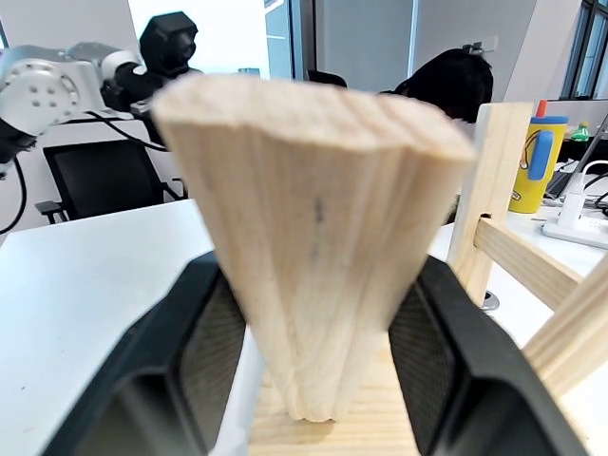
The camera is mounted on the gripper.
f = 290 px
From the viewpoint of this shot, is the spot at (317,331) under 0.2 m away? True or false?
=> true
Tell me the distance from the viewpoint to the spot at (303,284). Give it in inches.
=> Depth: 2.5 in.
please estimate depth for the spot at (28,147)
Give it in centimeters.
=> The depth is 30.1 cm.
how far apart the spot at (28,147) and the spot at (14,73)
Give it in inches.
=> That's roughly 3.4 in.
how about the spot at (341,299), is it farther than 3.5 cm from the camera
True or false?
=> true
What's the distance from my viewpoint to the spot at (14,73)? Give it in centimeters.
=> Close to 24.3 cm.
